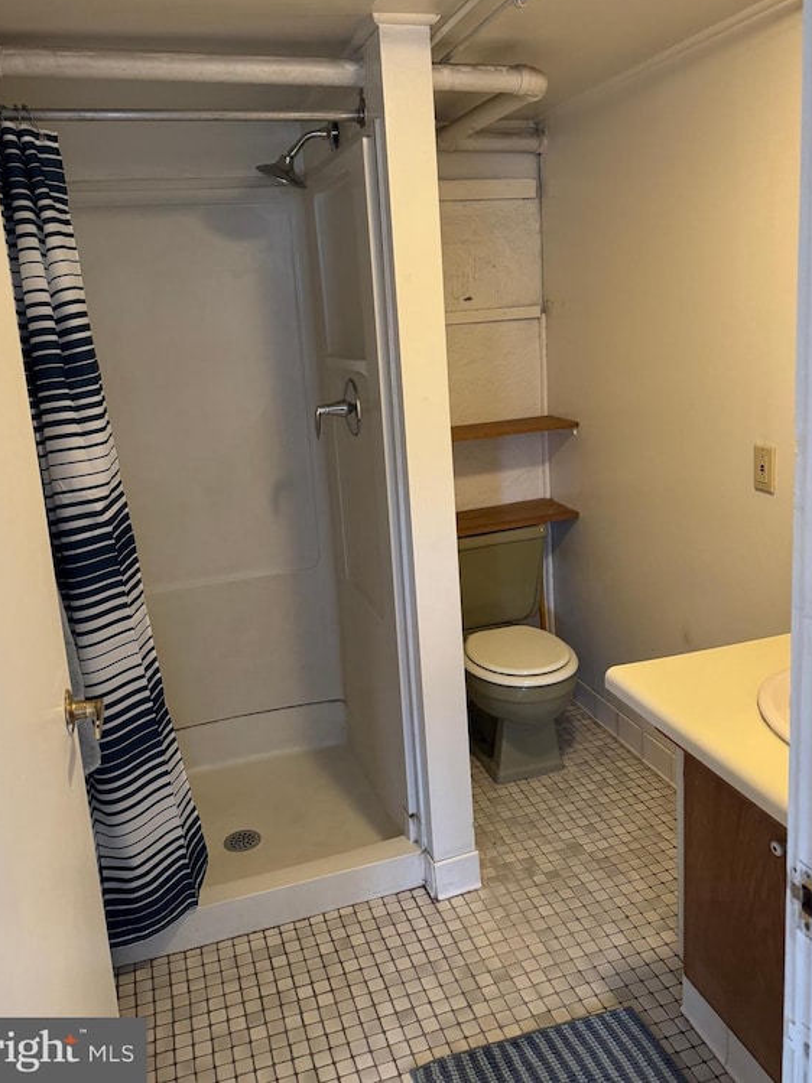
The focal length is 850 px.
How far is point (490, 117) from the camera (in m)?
2.494
